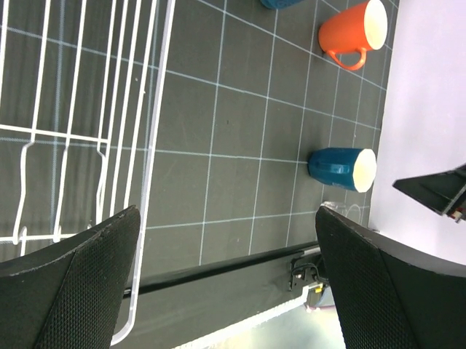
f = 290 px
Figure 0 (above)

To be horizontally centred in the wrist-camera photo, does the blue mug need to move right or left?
Left.
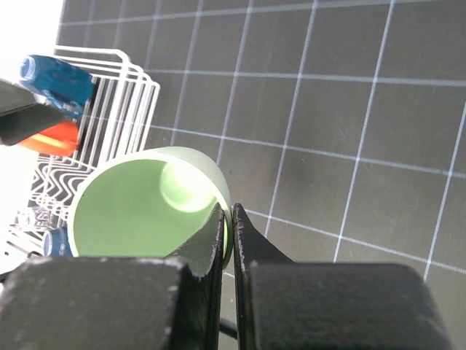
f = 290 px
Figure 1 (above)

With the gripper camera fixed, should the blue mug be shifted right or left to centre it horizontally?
Right.
